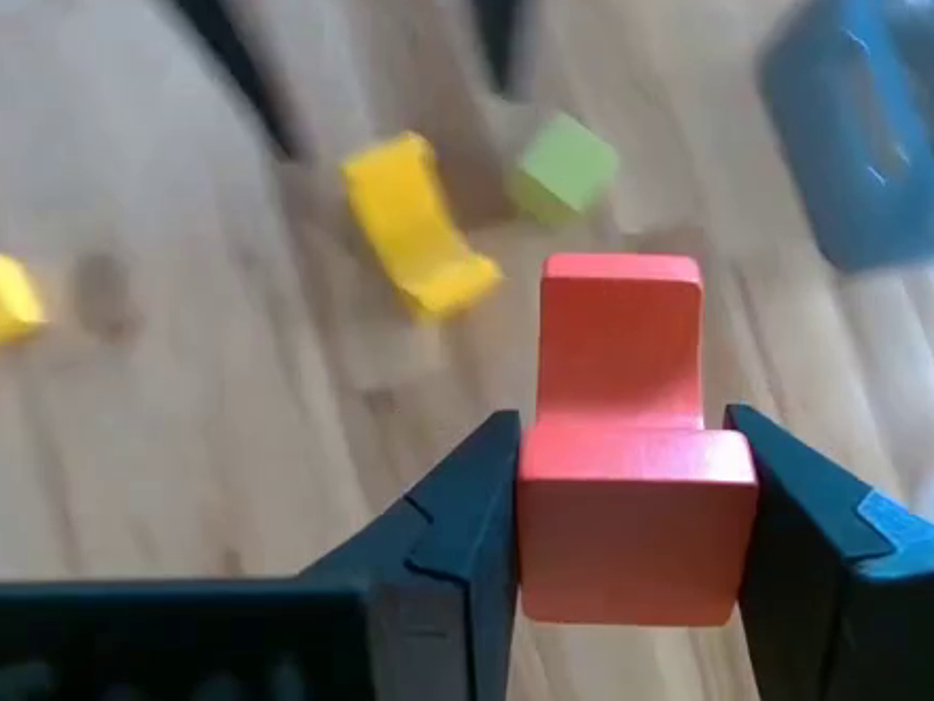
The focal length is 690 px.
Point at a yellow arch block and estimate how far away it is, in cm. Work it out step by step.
Position in the image: (443, 274)
Edge pixels: (373, 149), (462, 305)
Span in pixels = √((462 - 373)² + (305 - 149)²) = 180 px
Real span ≈ 6.4 cm
Depth = focal length · real span / span in pixels = 690 · 6.4 / 180 = 24.5 cm
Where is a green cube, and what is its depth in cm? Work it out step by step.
Position in the image: (566, 170)
Edge pixels: (532, 213), (592, 133)
Span in pixels = √((592 - 532)² + (213 - 133)²) = 100 px
Real span ≈ 3.9 cm
Depth = focal length · real span / span in pixels = 690 · 3.9 / 100 = 26.9 cm
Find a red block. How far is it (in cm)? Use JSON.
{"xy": [636, 481], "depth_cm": 8.3}
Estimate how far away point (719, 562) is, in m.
0.087
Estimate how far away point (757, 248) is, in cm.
31.6
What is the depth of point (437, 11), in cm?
29.3
